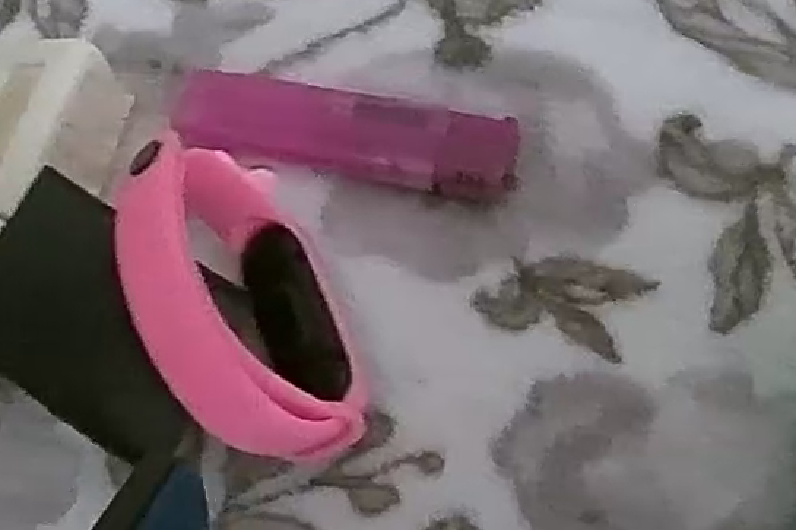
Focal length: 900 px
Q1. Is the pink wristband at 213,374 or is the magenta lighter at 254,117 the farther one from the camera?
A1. My answer is the magenta lighter.

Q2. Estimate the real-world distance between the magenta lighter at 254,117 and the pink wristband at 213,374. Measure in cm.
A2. Somewhere around 8 cm.

